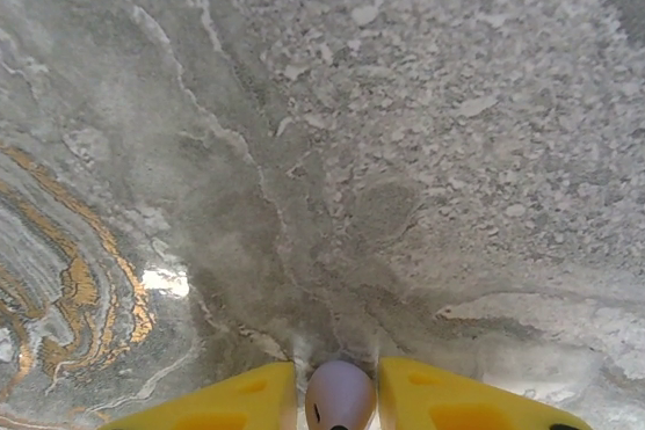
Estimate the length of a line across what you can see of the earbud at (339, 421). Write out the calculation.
Physical span ≈ 1.2 cm
Edge pixels: (307, 421), (370, 421)
Span in pixels = 370 − 307 = 63 px
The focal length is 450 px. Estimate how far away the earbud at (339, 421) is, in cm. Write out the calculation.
Distance = focal length × physical span ÷ span in pixels = 450 × 1.2 ÷ 63 = 8.6 cm
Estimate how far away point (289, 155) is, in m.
0.07
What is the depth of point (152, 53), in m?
0.07
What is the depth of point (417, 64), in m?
0.07
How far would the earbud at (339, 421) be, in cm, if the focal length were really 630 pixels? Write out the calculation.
Distance = focal length × physical span ÷ span in pixels = 630 × 1.2 ÷ 63 = 12.0 cm
